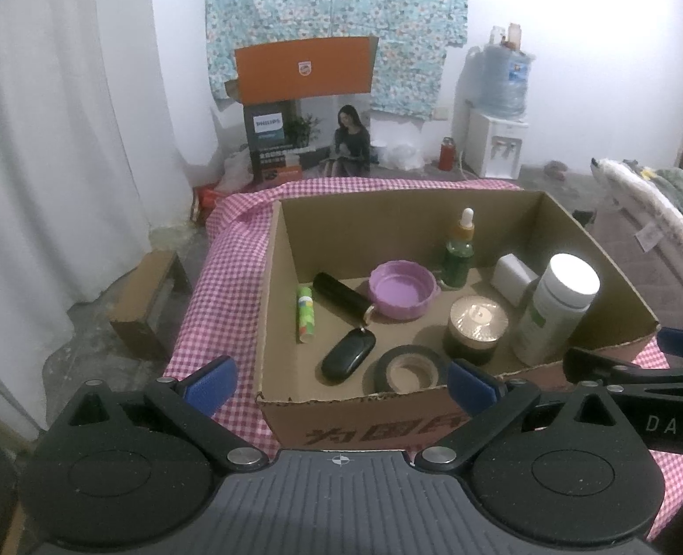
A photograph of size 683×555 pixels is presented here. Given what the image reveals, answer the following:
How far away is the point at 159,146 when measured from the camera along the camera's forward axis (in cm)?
111.9

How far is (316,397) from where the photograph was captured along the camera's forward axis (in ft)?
0.889

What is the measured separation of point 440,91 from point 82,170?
1.712m

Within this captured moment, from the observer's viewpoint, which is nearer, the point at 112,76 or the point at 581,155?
the point at 112,76

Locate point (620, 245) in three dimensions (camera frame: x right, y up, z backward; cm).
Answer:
(65.4, 7.9, -56.3)

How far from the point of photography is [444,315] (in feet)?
1.091

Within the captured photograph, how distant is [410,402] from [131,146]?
1439 millimetres

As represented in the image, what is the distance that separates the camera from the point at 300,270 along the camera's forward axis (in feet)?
1.191

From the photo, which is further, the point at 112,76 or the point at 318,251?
the point at 112,76

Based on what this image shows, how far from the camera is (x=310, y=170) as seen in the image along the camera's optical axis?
1.150 m

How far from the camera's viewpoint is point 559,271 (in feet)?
0.725

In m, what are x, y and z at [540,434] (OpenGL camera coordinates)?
(0.046, -0.036, -0.060)

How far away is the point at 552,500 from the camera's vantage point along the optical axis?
0.040 m

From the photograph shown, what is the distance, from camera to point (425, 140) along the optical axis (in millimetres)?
1710

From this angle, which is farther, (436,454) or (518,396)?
(518,396)

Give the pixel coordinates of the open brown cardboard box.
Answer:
(293, 262)

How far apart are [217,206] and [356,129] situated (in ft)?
2.304

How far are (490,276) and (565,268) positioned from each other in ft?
0.492
